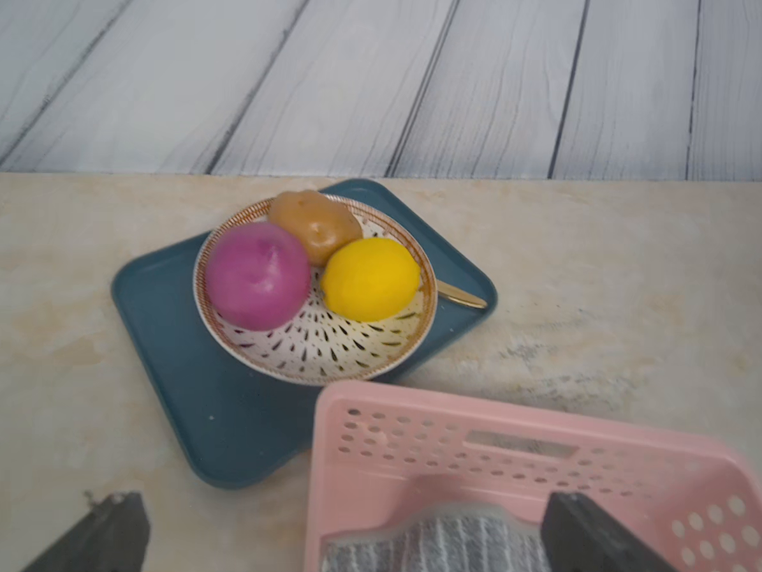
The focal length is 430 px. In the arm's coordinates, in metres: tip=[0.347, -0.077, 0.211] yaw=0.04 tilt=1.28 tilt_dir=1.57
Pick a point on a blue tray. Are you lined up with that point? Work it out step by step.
Blue tray: pixel (169, 334)
Spot straight below the gripper: below the picture
Error right in the picture ≈ -0.101 m
Error up in the picture ≈ 0.173 m
Picture right, in the arm's axes = (cos(yaw), sin(yaw)) = (cos(0.04), sin(0.04)) = (0.999, 0.040)
Picture up, in the arm's axes = (-sin(yaw), cos(yaw)) = (-0.040, 0.999)
Move = error right × picture right + error up × picture up = -0.101 × (0.999, 0.040) + 0.173 × (-0.040, 0.999) = (-0.108, 0.169) m
Goal = tip + move = (0.347, -0.077) + (-0.108, 0.169) = (0.239, 0.092) m
Distance to move = √((-0.108)² + 0.169²) = 0.201 m
Lined up (within 0.02 m)? 0.201 ≥ 0.02, so no
